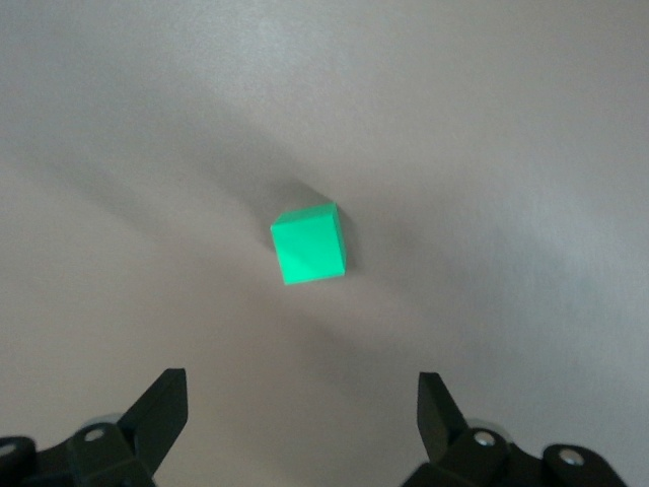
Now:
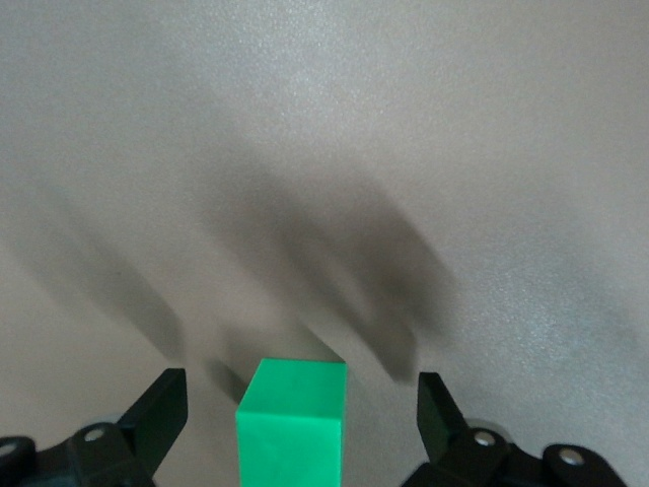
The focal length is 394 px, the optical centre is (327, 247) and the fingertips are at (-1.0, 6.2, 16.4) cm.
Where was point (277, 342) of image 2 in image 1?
[288, 202]
